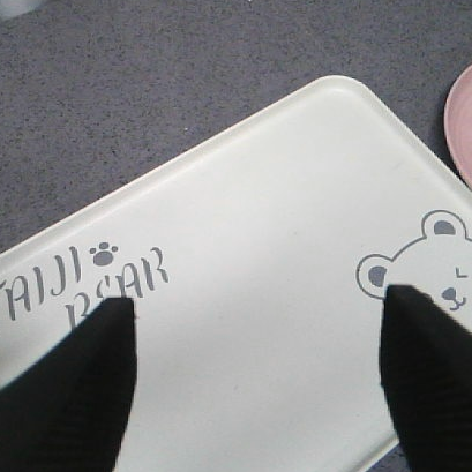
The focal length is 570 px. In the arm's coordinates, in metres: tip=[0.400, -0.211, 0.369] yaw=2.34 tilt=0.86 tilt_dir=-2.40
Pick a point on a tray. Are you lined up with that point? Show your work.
Tray: at (254, 249)
Where the gripper would land if lowered vertically: (233, 431)
Error right in the image ≈ 0.014 m
Error up in the image ≈ 0.127 m
Image right, in the arm's axes = (cos(yaw), sin(yaw)) = (cos(2.34), sin(2.34)) = (-0.696, 0.718)
Image up, in the arm's axes = (-sin(yaw), cos(yaw)) = (-0.718, -0.696)
Move = error right * image right + error up * image up = 0.014 * (-0.696, 0.718) + 0.127 * (-0.718, -0.696) = (-0.101, -0.078) m
New position = tip + move = (0.400, -0.211) + (-0.101, -0.078) = (0.299, -0.289) m
Distance to move = sqrt((-0.101)^2 + (-0.078)^2) = 0.128 m
Lined up (within 0.02 m)? 0.128 >= 0.02, so no
